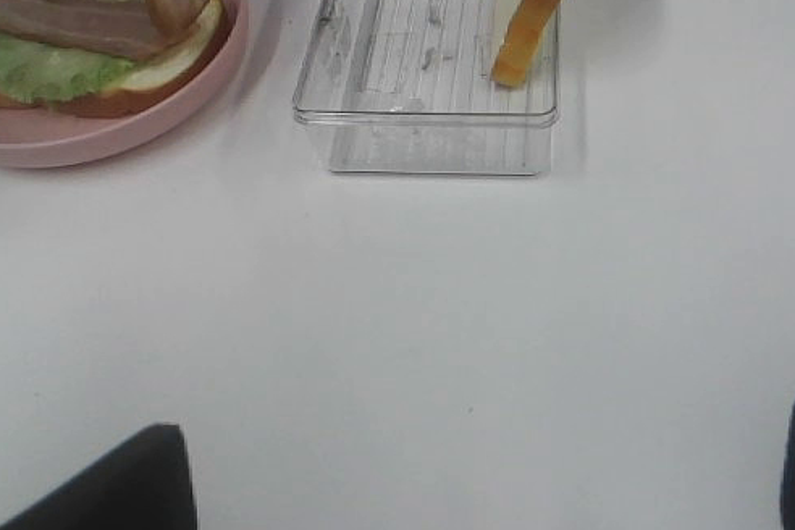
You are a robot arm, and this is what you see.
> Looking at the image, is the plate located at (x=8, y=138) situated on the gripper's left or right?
left
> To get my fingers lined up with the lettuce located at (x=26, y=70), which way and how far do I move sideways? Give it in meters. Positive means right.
-0.236
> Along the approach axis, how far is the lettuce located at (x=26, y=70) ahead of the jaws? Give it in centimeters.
35.6
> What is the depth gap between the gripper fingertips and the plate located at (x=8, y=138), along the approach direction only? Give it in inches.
13.7
